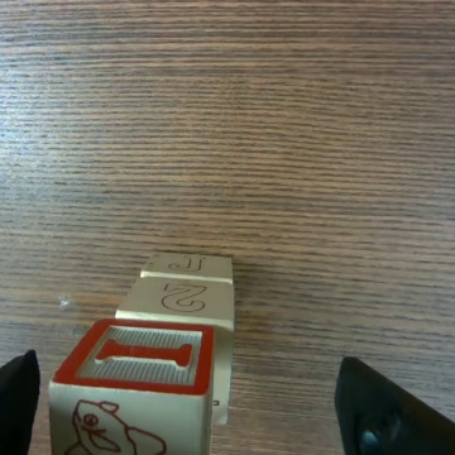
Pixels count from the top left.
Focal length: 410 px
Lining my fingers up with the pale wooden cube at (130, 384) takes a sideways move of 0.4 inches to the left.
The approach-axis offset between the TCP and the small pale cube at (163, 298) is 0.9 inches.
